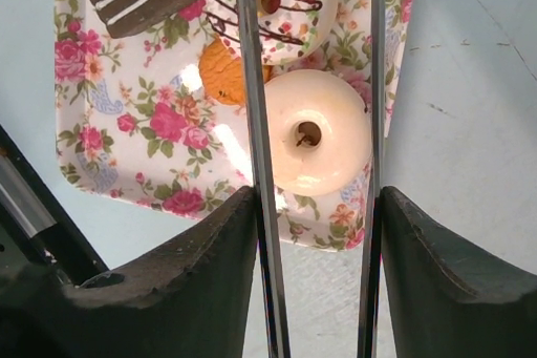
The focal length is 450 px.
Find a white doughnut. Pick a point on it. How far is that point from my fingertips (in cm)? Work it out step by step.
Where the fingertips would meet: at (316, 194), depth: about 14.9 cm
White doughnut: at (309, 97), depth: about 23.5 cm
Forward = object depth - fingertip depth = 23.5 - 14.9 = 8.6 cm
Right of the fingertips: about -0.4 cm
Down from the fingertips: about -4.0 cm
Straight-line distance = sqrt(forward^2 + right^2 + down^2) = sqrt(8.6^2 + (-0.4)^2 + (-4.0)^2) = 9.5 cm
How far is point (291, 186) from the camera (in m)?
0.245
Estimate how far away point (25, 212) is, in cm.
34.1
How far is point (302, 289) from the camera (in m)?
0.299
